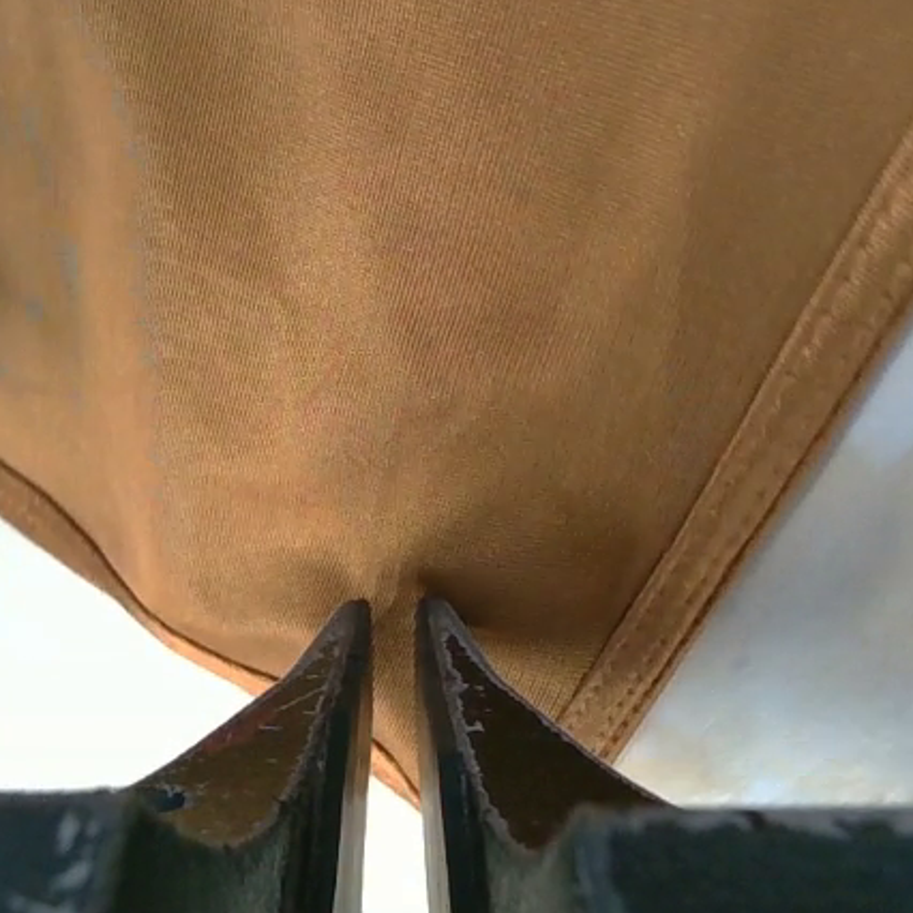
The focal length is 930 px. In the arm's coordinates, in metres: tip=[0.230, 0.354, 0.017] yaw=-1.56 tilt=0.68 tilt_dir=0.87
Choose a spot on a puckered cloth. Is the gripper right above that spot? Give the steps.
Puckered cloth: pixel (393, 590)
Spot straight below the gripper: (401, 614)
Gap right in the image: about -0.001 m
Gap up in the image: about 0.004 m
Image right, in the arm's axes = (cos(yaw), sin(yaw)) = (cos(-1.56), sin(-1.56)) = (0.011, -1.000)
Image up, in the arm's axes = (-sin(yaw), cos(yaw)) = (1.000, 0.011)
Move = gap right * image right + gap up * image up = -0.001 * (0.011, -1.000) + 0.004 * (1.000, 0.011) = (0.004, 0.001) m
Goal = tip + move = (0.230, 0.354) + (0.004, 0.001) = (0.234, 0.355) m
Distance to move = sqrt(0.004^2 + 0.001^2) = 0.004 m
Lined up (within 0.02 m)? 0.004 < 0.02, so yes
